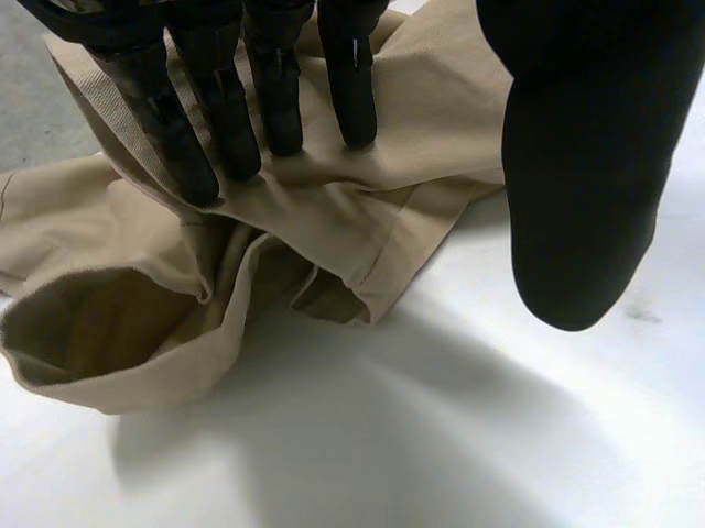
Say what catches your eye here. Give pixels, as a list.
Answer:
- stitched hem (100, 352)

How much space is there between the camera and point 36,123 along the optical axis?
1.857 ft

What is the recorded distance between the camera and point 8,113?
546mm

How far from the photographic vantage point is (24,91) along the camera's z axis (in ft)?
1.799

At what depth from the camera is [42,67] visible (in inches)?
21.66

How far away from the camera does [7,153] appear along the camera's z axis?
0.559 meters

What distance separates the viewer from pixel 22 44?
532mm

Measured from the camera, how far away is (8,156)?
0.561m
